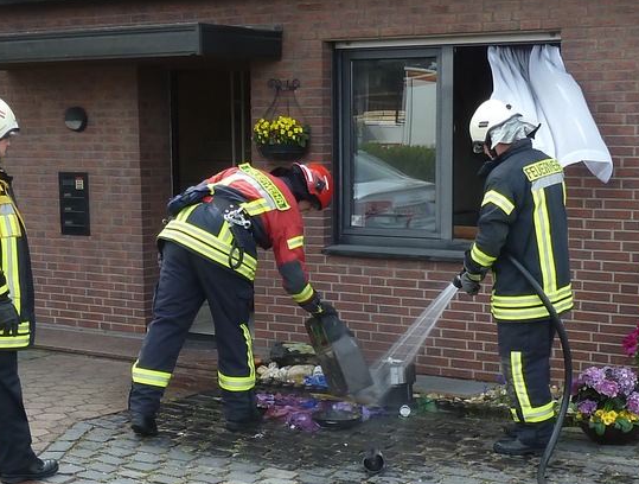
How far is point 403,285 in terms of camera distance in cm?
794

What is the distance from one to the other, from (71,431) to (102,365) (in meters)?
1.92

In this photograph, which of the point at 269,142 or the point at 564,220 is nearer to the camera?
the point at 564,220

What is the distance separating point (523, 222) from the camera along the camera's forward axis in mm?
6082

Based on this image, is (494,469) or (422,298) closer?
(494,469)

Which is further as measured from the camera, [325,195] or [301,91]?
[301,91]

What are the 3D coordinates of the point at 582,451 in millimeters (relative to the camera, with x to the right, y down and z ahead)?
(1537, 1222, 6279)

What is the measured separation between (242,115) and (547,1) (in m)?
3.57

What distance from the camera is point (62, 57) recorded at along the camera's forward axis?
8.19 meters

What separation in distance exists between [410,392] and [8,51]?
419 centimetres

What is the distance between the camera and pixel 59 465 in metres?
6.10

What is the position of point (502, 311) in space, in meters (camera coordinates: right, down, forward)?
(1.04, 0.40, 6.14)

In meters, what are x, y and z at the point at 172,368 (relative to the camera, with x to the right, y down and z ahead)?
(-0.91, 0.78, 6.62)

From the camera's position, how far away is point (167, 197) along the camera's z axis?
9436 millimetres

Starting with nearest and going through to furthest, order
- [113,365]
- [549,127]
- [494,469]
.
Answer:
[494,469] < [549,127] < [113,365]

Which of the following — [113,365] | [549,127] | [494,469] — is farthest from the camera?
[113,365]

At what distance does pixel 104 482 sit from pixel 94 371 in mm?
2711

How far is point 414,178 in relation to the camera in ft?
26.7

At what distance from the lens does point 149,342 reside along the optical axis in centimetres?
660

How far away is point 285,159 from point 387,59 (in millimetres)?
1092

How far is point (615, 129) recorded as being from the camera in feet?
23.2

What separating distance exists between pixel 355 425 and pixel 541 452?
1225 millimetres

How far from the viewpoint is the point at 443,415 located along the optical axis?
711 cm
